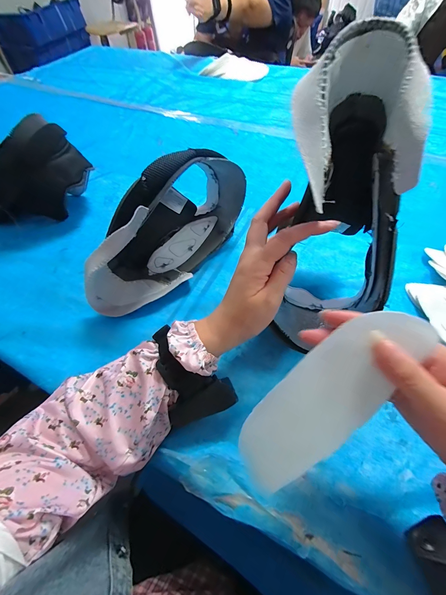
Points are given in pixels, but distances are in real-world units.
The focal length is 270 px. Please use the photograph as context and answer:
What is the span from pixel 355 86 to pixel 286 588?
54.1 centimetres

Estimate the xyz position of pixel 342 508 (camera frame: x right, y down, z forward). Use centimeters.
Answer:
(11.1, 19.6, 24.8)

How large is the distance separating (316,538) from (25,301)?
0.476m

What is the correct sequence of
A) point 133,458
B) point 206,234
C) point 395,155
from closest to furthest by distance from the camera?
1. point 395,155
2. point 133,458
3. point 206,234

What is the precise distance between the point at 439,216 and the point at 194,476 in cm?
54.7

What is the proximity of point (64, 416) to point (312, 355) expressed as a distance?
0.776ft

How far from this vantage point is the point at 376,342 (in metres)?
0.177

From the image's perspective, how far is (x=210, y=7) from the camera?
893 mm

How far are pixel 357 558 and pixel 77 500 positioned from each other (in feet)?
0.821

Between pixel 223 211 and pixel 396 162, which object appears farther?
pixel 223 211

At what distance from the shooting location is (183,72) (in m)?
0.918

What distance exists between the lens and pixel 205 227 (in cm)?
45.0

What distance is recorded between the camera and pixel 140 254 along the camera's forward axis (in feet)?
1.322

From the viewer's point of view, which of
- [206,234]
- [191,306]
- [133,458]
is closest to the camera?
[133,458]

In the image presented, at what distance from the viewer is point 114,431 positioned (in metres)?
0.251

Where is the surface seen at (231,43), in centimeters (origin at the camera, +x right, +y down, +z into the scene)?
(3.6, -114.4, 119.9)

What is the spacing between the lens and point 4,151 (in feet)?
1.339

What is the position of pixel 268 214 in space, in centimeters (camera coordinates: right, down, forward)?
(4.5, -8.2, 26.2)

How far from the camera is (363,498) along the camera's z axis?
0.253 meters

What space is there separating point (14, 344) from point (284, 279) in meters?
0.376

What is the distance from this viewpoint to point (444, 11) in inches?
32.02

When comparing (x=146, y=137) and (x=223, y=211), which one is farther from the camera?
(x=146, y=137)
